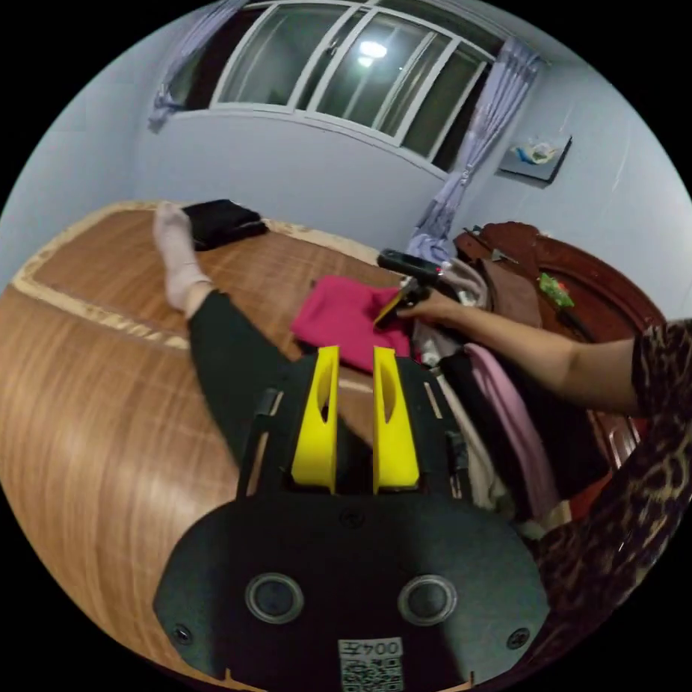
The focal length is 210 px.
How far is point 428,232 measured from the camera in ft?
5.221

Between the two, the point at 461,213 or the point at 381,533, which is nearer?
the point at 381,533

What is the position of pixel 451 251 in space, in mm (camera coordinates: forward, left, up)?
(1587, -907, 825)

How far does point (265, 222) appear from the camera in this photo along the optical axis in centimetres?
89.1

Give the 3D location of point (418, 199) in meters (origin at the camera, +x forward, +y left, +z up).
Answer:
(1.571, -0.645, 1.329)

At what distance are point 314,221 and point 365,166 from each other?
26.02 inches

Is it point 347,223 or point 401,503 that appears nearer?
point 401,503

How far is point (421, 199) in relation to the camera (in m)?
1.574

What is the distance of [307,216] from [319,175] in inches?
14.80

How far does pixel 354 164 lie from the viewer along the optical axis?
1396 mm

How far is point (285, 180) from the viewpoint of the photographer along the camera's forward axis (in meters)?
1.439

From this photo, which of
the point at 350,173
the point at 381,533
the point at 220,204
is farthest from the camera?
the point at 350,173

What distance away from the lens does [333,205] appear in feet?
5.273

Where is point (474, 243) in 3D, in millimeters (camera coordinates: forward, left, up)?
(1118, -825, 671)

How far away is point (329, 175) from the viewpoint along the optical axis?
56.76 inches

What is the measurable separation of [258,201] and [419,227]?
1427 millimetres

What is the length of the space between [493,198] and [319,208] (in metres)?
1.543

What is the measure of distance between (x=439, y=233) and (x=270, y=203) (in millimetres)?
1500

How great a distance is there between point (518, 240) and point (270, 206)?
1921 mm

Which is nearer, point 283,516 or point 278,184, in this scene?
point 283,516

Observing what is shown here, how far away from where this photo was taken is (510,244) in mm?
970

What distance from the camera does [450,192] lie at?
1.411 m

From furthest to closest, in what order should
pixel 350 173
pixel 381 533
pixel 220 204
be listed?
1. pixel 350 173
2. pixel 220 204
3. pixel 381 533
